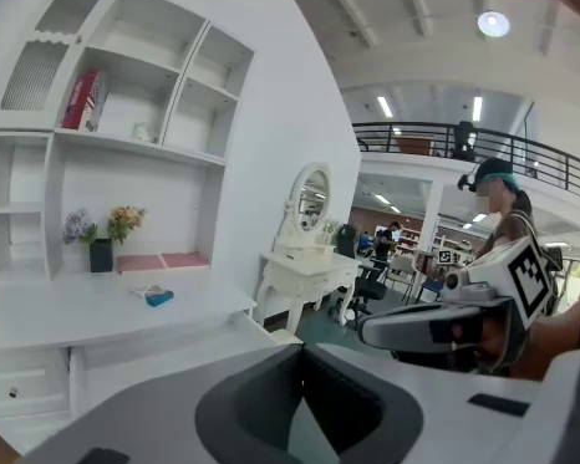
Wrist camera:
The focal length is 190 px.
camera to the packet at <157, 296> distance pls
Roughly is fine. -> 0.5 metres
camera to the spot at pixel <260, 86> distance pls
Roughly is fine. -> 1.1 metres
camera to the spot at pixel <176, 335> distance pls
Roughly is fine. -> 0.5 metres
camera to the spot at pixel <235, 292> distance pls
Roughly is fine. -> 0.7 metres
